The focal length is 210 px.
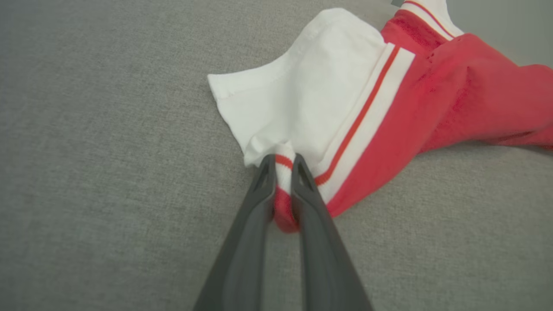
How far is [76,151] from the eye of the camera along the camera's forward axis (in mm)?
115

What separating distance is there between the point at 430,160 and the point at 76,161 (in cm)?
22.8

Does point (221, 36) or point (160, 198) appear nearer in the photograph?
point (160, 198)

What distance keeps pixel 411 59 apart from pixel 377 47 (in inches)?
0.89

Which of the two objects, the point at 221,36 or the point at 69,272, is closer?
the point at 69,272

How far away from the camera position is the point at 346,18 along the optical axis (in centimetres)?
14.1

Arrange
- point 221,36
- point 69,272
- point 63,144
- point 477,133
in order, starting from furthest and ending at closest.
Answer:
1. point 221,36
2. point 477,133
3. point 63,144
4. point 69,272

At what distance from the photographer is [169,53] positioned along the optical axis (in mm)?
160

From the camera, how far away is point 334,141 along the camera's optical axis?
10.9cm

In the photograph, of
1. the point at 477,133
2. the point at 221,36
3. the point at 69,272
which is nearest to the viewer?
the point at 69,272

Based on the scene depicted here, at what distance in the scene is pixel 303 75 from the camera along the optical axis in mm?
128

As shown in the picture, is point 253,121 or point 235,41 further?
point 235,41

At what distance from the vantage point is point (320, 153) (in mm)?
104

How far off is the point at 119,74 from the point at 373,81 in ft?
0.550

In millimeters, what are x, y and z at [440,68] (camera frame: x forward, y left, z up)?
(146, -116, 56)

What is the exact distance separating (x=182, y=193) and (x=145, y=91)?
77 millimetres

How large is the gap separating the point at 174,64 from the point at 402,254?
0.199 metres

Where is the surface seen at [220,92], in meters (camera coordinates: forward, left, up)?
(0.146, 0.038, 0.039)

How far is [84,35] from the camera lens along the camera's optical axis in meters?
0.157

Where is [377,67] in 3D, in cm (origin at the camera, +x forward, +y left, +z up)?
(12.9, -6.3, 5.0)

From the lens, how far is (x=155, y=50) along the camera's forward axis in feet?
0.524

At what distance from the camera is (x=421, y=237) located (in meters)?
0.129

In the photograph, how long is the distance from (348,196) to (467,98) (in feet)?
0.399
